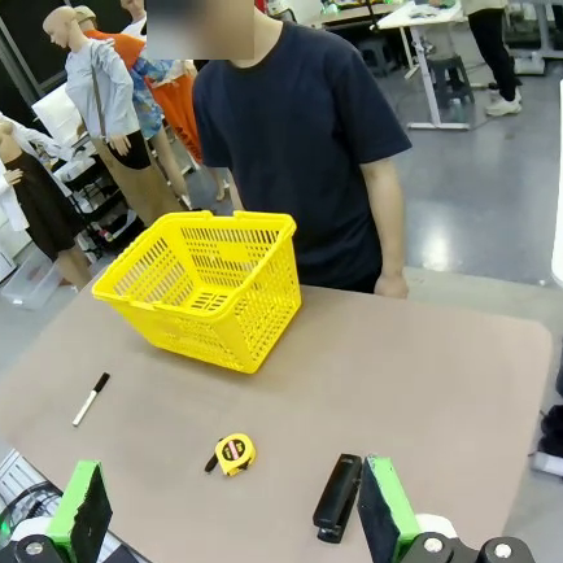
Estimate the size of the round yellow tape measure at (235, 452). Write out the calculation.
Real size ≈ 6.8 cm
Endpoints: (224, 473), (244, 435)
Size in the image = √((244 - 224)² + (473 - 435)²) = 43 px
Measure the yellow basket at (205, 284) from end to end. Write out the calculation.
Real size ≈ 37.7 cm
Endpoints: (122, 253), (300, 304)
Size in the image = √((300 - 122)² + (304 - 253)²) = 185 px
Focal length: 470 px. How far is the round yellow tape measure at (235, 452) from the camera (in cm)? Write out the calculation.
Depth = focal length · real size / size in the image = 470 · 6.8 / 43 = 74.3 cm
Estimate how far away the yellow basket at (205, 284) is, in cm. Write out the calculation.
Depth = focal length · real size / size in the image = 470 · 37.7 / 185 = 95.8 cm
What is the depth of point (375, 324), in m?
0.797
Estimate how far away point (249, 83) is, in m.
0.818
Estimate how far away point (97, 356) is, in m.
1.061
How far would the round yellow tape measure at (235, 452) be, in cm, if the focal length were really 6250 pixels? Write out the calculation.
Depth = focal length · real size / size in the image = 6250 · 6.8 / 43 = 988.4 cm
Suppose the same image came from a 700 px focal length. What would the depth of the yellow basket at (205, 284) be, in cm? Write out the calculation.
Depth = focal length · real size / size in the image = 700 · 37.7 / 185 = 142.6 cm
